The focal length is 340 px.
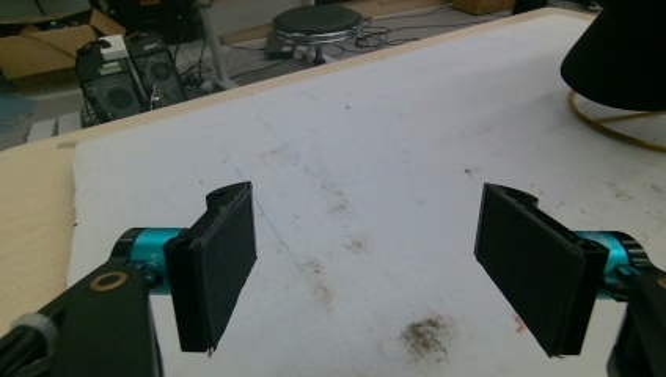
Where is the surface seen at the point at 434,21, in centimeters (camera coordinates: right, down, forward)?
(78.6, -130.3, 264.0)

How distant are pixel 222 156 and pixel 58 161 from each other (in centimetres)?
18.3

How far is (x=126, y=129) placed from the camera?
365 millimetres

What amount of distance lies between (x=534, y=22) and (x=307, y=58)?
166.4 cm

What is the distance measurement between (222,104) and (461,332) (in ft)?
1.12

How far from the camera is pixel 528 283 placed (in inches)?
3.17

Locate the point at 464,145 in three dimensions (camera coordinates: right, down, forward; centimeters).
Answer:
(12.5, -4.1, 32.5)

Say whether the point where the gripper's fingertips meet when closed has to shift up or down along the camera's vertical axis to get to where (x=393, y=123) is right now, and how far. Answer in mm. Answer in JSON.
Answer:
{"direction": "up", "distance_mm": 76}

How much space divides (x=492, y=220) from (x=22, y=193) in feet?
1.32

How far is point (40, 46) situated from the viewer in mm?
1823

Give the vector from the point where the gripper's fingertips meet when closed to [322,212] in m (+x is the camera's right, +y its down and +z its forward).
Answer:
(-0.018, 0.011, 0.150)

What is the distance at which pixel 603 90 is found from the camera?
30.5cm

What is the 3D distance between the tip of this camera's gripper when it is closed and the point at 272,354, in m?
0.12

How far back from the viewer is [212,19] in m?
1.59

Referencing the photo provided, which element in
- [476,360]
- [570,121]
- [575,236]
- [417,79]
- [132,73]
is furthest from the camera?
[132,73]

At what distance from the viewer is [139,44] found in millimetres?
1433

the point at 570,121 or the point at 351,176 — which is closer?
the point at 351,176

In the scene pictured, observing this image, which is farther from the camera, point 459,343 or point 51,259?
point 51,259

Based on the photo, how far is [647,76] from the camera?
280 millimetres

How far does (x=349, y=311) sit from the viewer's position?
0.20m

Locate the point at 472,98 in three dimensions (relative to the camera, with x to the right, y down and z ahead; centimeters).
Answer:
(16.1, -10.5, 39.4)

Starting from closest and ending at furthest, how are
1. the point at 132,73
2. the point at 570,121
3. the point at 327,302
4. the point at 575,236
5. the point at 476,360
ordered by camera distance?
the point at 575,236 → the point at 476,360 → the point at 327,302 → the point at 570,121 → the point at 132,73

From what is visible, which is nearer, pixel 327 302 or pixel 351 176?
pixel 327 302

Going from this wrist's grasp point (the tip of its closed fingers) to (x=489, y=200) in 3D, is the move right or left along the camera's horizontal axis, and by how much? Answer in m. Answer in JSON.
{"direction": "right", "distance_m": 0.036}

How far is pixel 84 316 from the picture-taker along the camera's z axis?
55 millimetres

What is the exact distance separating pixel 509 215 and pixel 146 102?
1.55 meters

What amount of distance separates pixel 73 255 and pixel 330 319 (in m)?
0.19
